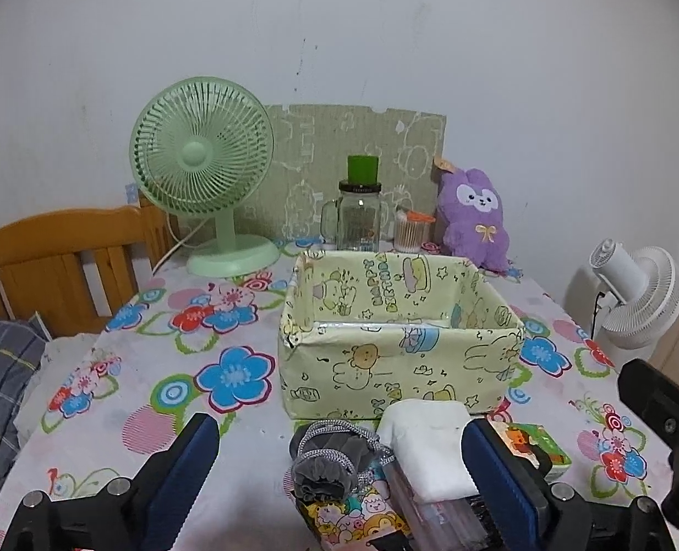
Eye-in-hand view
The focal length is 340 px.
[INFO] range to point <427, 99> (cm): 60.8
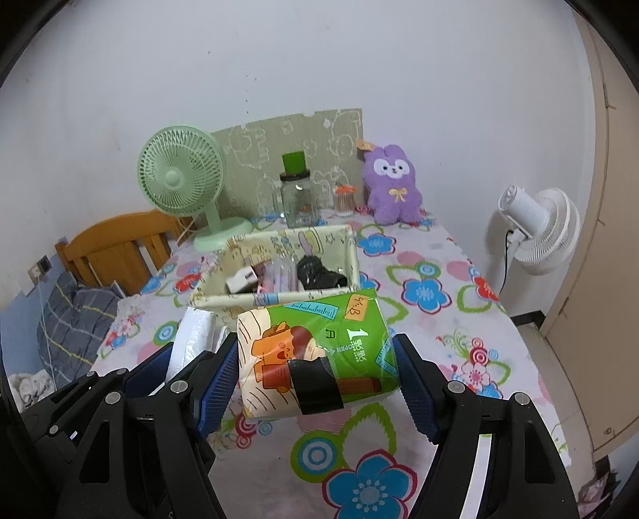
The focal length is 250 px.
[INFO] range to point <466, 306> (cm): 31.9
